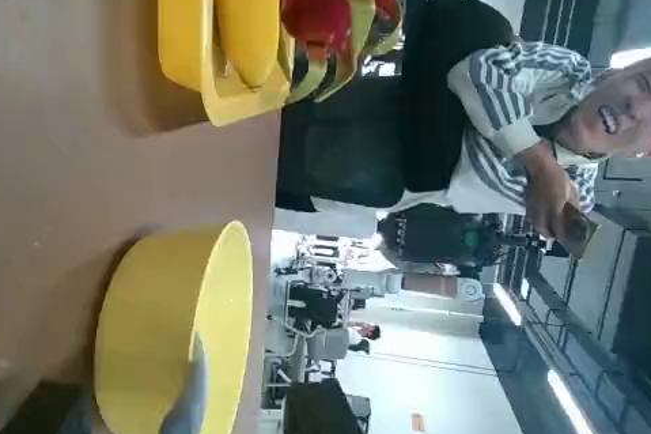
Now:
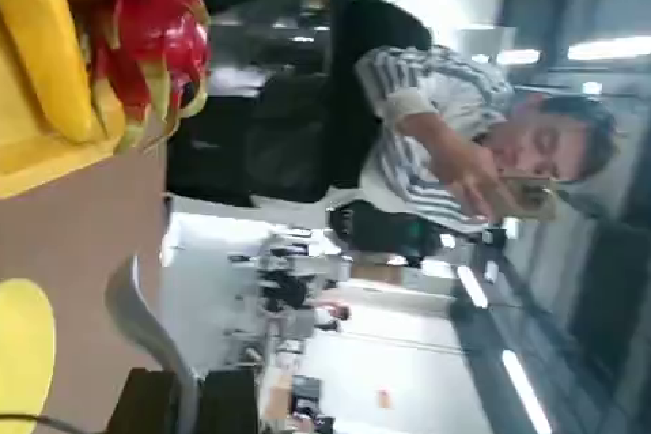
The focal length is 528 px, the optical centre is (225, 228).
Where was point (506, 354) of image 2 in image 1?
[546, 375]
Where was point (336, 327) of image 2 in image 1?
[366, 347]
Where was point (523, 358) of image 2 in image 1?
[566, 379]
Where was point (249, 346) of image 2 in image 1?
[278, 367]
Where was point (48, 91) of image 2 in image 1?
[242, 15]
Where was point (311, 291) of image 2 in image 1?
[340, 311]
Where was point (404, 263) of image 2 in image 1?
[457, 273]
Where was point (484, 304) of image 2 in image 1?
[519, 323]
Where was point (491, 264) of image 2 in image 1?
[525, 282]
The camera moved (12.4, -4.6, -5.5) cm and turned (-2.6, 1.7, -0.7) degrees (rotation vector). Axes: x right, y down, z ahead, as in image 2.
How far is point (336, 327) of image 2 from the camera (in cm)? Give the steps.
Same point in image 1: (366, 347)
Lens distortion: small
Corrected for the turn = (366, 347) rotated by (2.6, -1.7, 0.7) degrees = (347, 323)
Parallax in x = 347 - 336 = 11 px
Pixels from centre = 347 - 225 = 122 px
Depth = (focal length · move right - pixels from centre · move ahead) / parallax = (528 · 12.4 - 122 · (-5.5)) / 11 = (6547.2 - (-671)) / 11 = 7218.2 / 11 = 656.2 cm
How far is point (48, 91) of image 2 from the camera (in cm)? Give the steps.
Same point in image 1: (242, 15)
Lens distortion: small
Corrected for the turn = (242, 15) rotated by (2.6, -1.7, 0.7) degrees = (229, -13)
Parallax in x = 229 - 48 = 181 px
Pixels from centre = 229 - 225 = 4 px
Depth = (focal length · move right - pixels from centre · move ahead) / parallax = (528 · 12.4 - 4 · (-5.5)) / 181 = (6547.2 - (-22)) / 181 = 6569.2 / 181 = 36.3 cm
